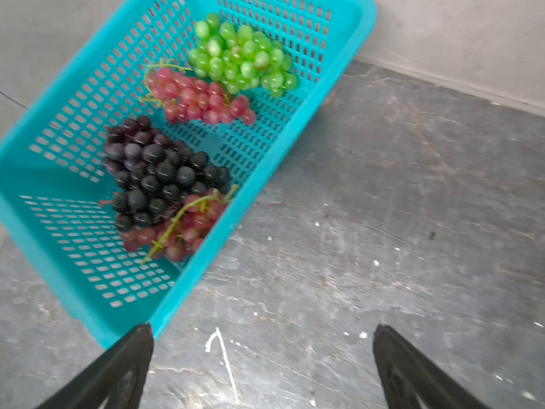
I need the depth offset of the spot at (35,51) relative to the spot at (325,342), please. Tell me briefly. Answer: Relative to the spot at (325,342), the spot at (35,51) is further back by 3.6 inches.
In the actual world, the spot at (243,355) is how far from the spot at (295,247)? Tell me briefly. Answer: distance from the spot at (243,355) to the spot at (295,247) is roughly 4.7 inches
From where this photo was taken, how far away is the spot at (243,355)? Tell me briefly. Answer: The spot at (243,355) has a depth from the camera of 9.5 inches.
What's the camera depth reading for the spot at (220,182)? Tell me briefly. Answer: The distance from the camera to the spot at (220,182) is 10.1 inches.
